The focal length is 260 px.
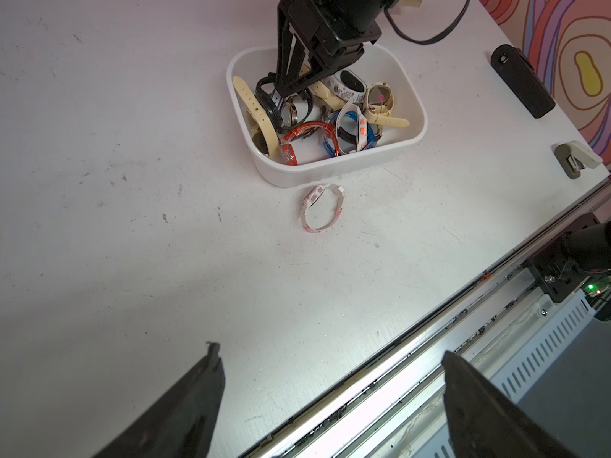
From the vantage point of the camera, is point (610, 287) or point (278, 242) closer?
point (278, 242)

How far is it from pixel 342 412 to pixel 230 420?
11.1 centimetres

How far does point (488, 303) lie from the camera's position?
33.3 cm

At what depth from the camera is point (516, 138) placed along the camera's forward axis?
0.44 m

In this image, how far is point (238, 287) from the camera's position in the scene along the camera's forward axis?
28.9cm

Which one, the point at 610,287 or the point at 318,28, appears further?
the point at 610,287

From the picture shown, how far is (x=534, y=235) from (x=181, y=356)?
20.72 inches

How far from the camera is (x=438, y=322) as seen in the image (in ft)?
1.03

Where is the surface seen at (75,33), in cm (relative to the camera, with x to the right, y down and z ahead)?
(-29.1, -23.3, 35.2)

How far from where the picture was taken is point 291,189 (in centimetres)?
33.5

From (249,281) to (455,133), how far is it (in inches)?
15.90

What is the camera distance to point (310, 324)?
0.29 meters

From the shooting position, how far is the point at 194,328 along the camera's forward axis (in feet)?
0.89

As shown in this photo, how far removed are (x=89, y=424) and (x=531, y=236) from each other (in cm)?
58.9

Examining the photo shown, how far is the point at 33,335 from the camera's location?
251 millimetres

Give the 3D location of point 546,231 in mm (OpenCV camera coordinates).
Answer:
(406, 5, 393)

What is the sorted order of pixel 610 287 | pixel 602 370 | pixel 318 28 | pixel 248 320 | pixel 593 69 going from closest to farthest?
pixel 318 28 < pixel 248 320 < pixel 602 370 < pixel 610 287 < pixel 593 69
